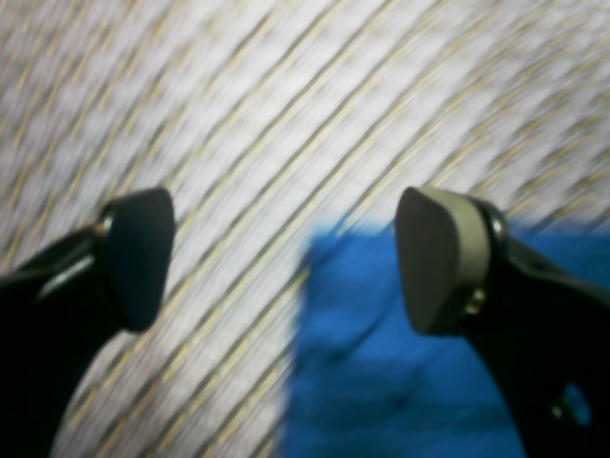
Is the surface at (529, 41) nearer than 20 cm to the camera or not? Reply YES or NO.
NO
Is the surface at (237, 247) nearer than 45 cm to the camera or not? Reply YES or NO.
YES
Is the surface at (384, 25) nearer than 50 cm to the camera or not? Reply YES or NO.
YES
